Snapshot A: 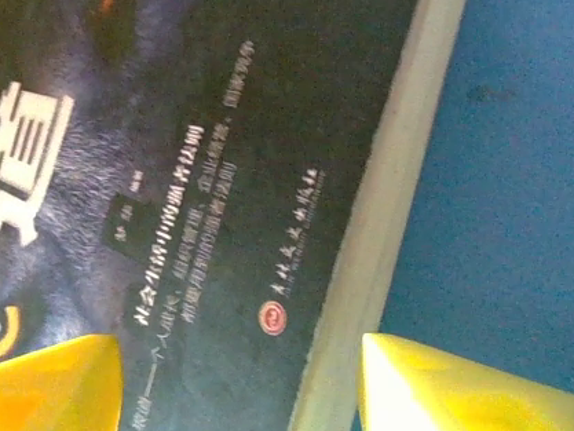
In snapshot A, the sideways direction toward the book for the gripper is left.
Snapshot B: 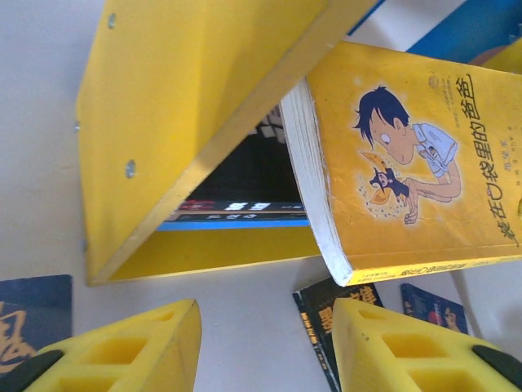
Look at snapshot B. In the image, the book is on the right.
